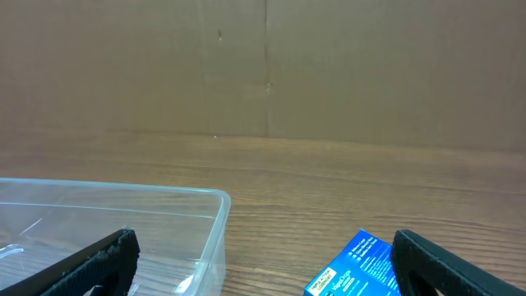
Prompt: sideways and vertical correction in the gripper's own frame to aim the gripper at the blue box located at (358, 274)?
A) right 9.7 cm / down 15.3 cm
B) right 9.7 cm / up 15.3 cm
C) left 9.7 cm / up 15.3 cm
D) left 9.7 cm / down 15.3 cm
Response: A

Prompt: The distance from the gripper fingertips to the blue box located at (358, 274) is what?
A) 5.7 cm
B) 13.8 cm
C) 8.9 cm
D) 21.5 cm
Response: D

